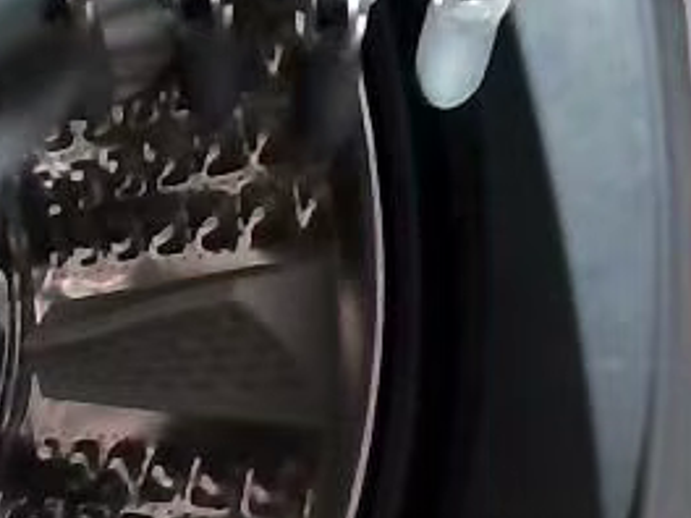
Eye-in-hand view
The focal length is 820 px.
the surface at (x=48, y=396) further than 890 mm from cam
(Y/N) N
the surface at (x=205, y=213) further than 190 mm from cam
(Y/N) Y
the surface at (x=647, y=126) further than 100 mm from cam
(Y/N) Y
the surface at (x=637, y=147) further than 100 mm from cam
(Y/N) Y
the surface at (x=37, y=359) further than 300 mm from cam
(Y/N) Y
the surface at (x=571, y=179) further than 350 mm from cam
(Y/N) N
